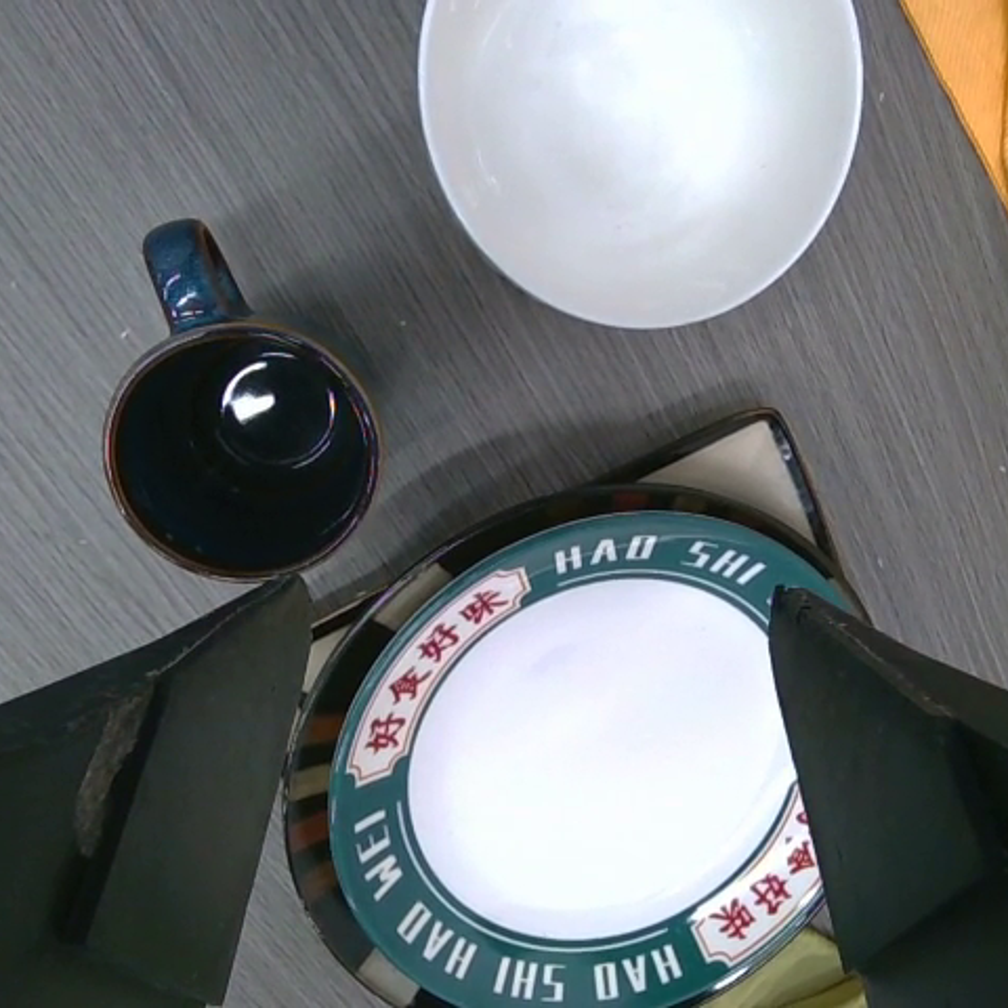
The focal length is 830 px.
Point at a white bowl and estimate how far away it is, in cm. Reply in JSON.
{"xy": [643, 148], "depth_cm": 26.0}
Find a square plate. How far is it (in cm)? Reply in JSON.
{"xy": [769, 450], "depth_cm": 29.0}
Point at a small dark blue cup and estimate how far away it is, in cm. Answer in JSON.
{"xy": [244, 450], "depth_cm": 24.8}
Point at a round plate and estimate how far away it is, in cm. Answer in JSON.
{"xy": [601, 759], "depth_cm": 30.0}
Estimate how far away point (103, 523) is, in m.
0.266
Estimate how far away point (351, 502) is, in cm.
20.7
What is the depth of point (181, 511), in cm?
20.6
